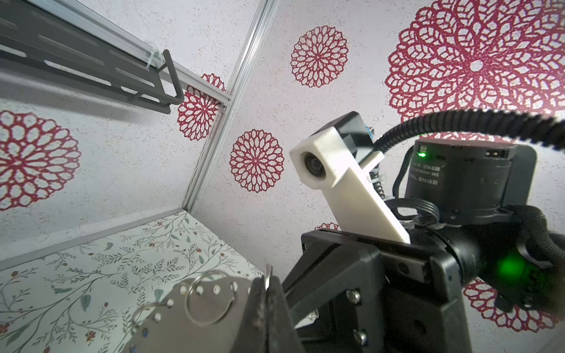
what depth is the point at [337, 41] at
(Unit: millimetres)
585
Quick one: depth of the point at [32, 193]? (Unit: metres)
0.366
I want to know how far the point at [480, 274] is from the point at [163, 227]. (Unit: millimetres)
662
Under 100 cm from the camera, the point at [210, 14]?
yes
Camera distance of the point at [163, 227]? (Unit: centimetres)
60.4
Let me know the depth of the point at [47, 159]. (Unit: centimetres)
36.2
